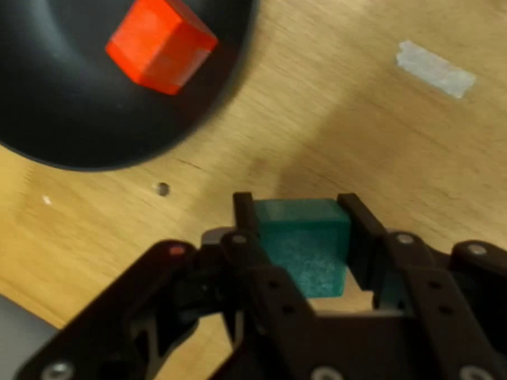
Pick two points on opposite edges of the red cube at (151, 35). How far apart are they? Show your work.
True size ≈ 4.5 cm
Edge pixels: (126, 15), (196, 71)
Size in pixels = √((196 - 126)² + (71 - 15)²) = 90 px
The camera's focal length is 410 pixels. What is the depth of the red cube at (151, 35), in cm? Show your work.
Distance from the camera = focal length · true size / size in pixels = 410 · 4.5 / 90 = 20.5 cm
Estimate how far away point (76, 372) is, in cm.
7.6
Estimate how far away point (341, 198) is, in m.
0.164
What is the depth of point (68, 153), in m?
0.215
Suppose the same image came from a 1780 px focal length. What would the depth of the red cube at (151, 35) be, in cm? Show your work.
Distance from the camera = focal length · true size / size in pixels = 1780 · 4.5 / 90 = 89.0 cm
